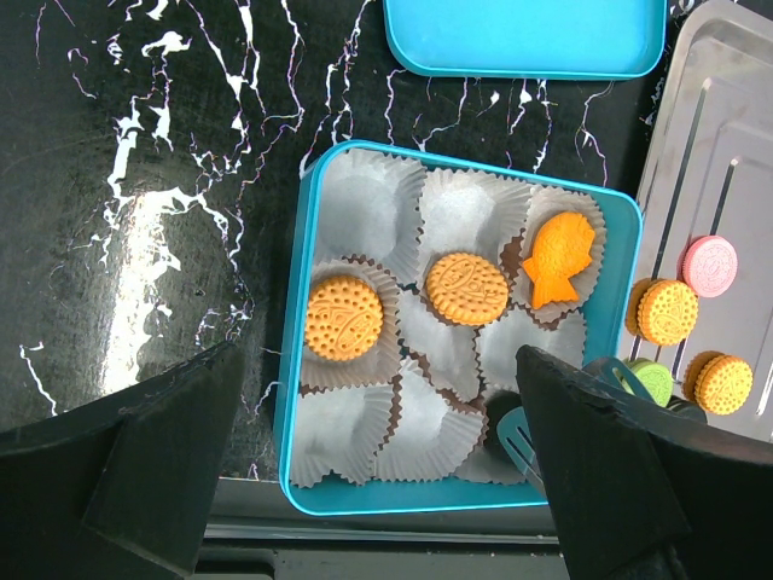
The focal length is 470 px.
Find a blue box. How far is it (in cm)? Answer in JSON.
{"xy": [333, 496], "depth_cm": 24.9}
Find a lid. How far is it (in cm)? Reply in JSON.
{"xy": [540, 39], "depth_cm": 28.4}
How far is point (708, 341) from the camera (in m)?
0.365
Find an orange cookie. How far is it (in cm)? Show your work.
Position in the image: (344, 314)
Edge pixels: (344, 276), (344, 360)
Apparent size = 360 − 276 = 84 px
True size ≈ 4.8 cm
Distance from the camera = focal length × true size ÷ apparent size = 470 × 4.8 ÷ 84 = 26.9 cm
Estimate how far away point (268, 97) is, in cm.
24.8
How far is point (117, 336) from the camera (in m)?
0.246
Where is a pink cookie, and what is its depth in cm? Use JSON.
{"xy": [709, 266], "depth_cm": 34.3}
